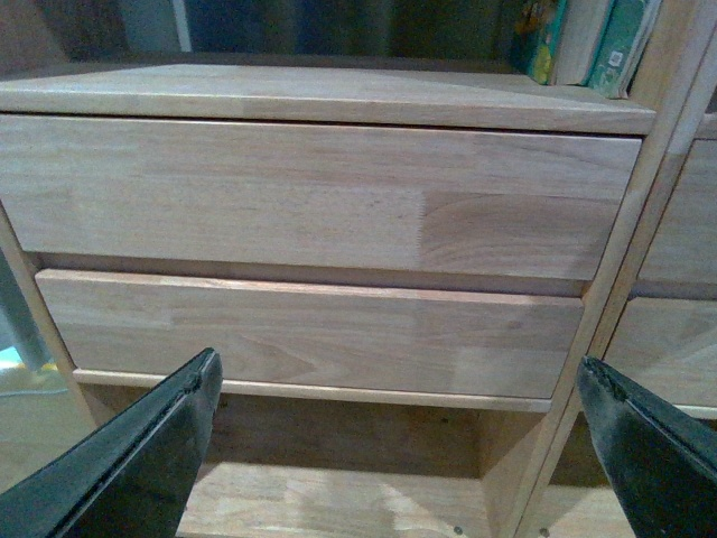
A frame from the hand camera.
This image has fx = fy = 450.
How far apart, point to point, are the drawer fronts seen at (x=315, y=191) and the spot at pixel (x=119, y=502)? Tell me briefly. Approximately 13.3 inches.
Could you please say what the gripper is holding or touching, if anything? Nothing; it appears empty.
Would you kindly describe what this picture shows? A light wooden shelving unit with wide horizontal panels stands in front of two dark gripper fingers, with a few upright green and white items on its top right.
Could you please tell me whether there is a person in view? No, there isn't.
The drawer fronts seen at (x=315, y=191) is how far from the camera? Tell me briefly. Close to 15.2 inches.
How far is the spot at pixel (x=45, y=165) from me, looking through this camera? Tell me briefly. I'd say 15.4 inches.
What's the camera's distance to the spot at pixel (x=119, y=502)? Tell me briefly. Depth: 2.6 inches.
